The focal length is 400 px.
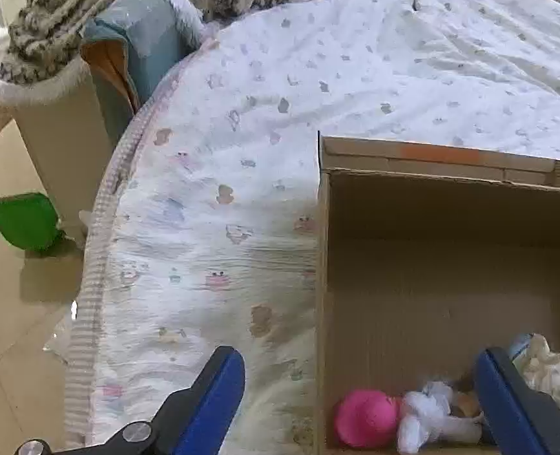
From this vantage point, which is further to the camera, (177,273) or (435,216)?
(177,273)

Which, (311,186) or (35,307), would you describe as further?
(35,307)

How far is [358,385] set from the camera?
0.284 metres

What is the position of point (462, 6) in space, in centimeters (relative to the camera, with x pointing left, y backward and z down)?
(-53.0, -100.4, -70.1)

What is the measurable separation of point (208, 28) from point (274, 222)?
44.1 centimetres

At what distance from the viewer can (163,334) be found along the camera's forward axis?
0.317 metres

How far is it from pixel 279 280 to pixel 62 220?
865mm

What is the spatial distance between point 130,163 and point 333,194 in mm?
286

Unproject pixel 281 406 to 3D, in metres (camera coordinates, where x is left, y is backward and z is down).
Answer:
(0.003, -0.287, 0.137)

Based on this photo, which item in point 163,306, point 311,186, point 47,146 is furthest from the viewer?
point 47,146

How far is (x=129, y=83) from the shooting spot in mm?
461

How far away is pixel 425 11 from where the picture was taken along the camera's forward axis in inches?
35.90

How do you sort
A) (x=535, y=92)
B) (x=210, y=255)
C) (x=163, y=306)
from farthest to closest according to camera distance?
(x=535, y=92) > (x=210, y=255) > (x=163, y=306)

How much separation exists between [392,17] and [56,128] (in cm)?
79.1

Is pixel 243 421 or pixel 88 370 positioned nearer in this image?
pixel 243 421

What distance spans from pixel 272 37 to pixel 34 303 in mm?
919

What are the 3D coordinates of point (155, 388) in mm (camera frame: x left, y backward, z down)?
(104, -290, 124)

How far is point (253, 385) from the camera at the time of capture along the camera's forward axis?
0.304 meters

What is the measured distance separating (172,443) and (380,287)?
266 mm

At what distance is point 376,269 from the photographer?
1.062ft

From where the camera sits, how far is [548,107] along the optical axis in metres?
0.621

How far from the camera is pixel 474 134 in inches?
21.26

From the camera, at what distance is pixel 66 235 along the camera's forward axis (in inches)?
41.46
